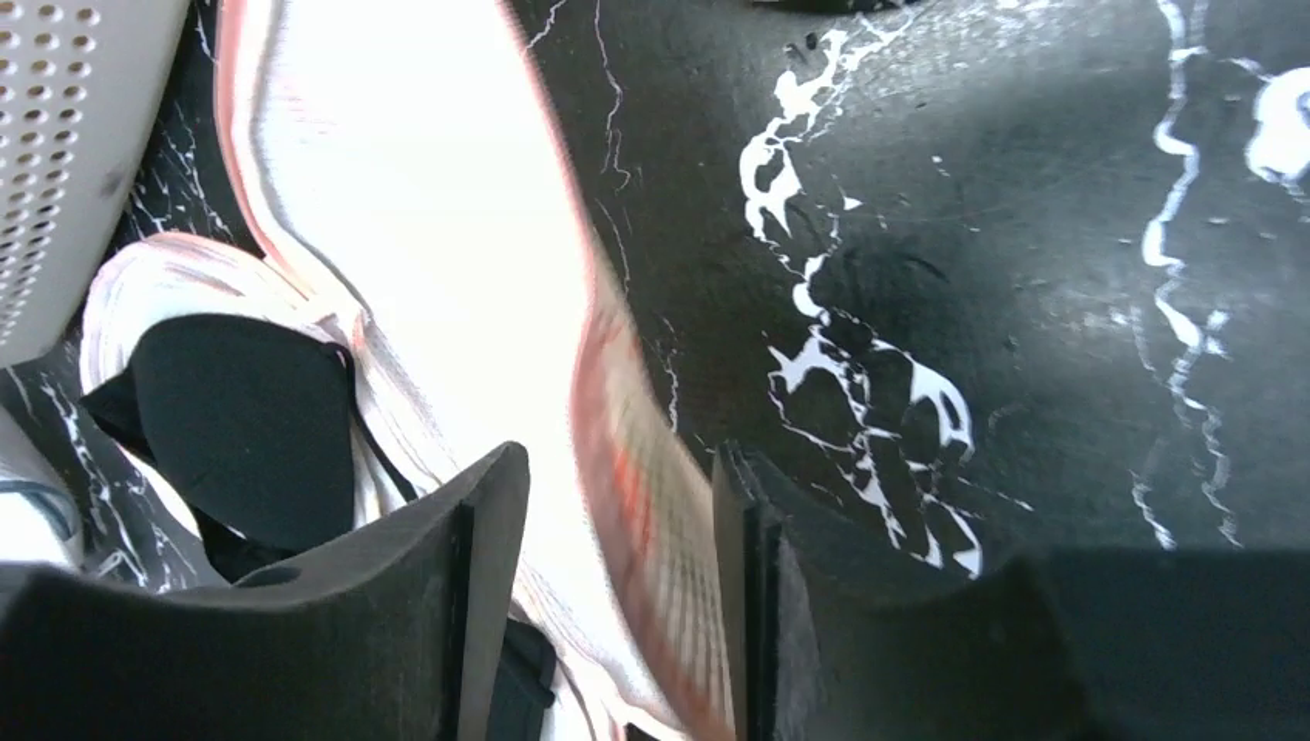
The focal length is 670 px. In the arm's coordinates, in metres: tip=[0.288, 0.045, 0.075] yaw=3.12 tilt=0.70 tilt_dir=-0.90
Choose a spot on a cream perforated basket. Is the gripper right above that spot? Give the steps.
Cream perforated basket: pixel (88, 50)
Going straight down, the gripper lands at: (722, 369)
Gap right in the image ≈ -0.210 m
Gap up in the image ≈ 0.091 m
Image right, in the arm's axes = (cos(yaw), sin(yaw)) = (cos(3.12), sin(3.12)) = (-1.000, 0.022)
Image up, in the arm's axes = (-sin(yaw), cos(yaw)) = (-0.022, -1.000)
Move = gap right × image right + gap up × image up = -0.210 × (-1.000, 0.022) + 0.091 × (-0.022, -1.000) = (0.208, -0.096) m
New position = tip + move = (0.288, 0.045) + (0.208, -0.096) = (0.496, -0.051) m
Distance to move = √(0.208² + (-0.096)²) = 0.229 m
Lined up (within 0.02 m)? 0.229 ≥ 0.02, so no
